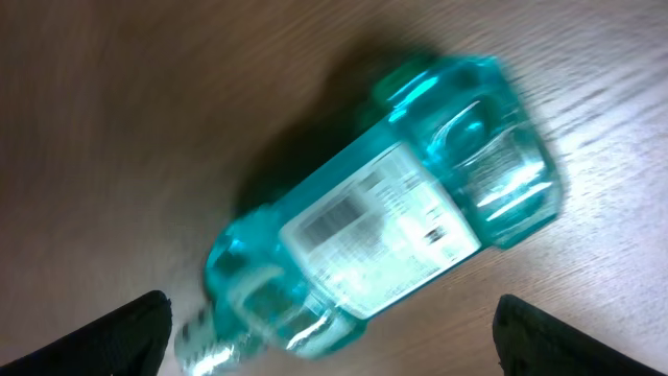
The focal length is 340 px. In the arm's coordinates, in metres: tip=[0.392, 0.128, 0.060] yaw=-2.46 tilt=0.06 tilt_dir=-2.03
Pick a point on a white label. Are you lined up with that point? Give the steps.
White label: pixel (381, 235)
Spot straight below the gripper: (326, 250)
Error right in the image ≈ 0.019 m
Error up in the image ≈ 0.005 m
Image right, in the arm's axes = (cos(yaw), sin(yaw)) = (cos(-2.46), sin(-2.46)) = (-0.777, -0.630)
Image up, in the arm's axes = (-sin(yaw), cos(yaw)) = (0.630, -0.777)
Move = error right * image right + error up * image up = 0.019 * (-0.777, -0.630) + 0.005 * (0.630, -0.777) = (-0.012, -0.016) m
Target = tip + move = (0.392, 0.128) + (-0.012, -0.016) = (0.380, 0.112) m
Length of the move = sqrt((-0.012)^2 + (-0.016)^2) = 0.02000 m
Lined up (within 0.02 m)? 0.02000 >= 0.02, so no
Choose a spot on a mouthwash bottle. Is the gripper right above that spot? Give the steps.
Mouthwash bottle: pixel (436, 189)
Spot straight below the gripper: (326, 250)
Error right in the image ≈ 0.038 m
Error up in the image ≈ 0.022 m
Image right, in the arm's axes = (cos(yaw), sin(yaw)) = (cos(-2.46), sin(-2.46)) = (-0.777, -0.630)
Image up, in the arm's axes = (-sin(yaw), cos(yaw)) = (0.630, -0.777)
Move = error right * image right + error up * image up = 0.038 * (-0.777, -0.630) + 0.022 * (0.630, -0.777) = (-0.016, -0.041) m
Target = tip + move = (0.392, 0.128) + (-0.016, -0.041) = (0.376, 0.087) m
Length of the move = sqrt((-0.016)^2 + (-0.041)^2) = 0.044 m
Lined up (within 0.02 m)? 0.044 >= 0.02, so no
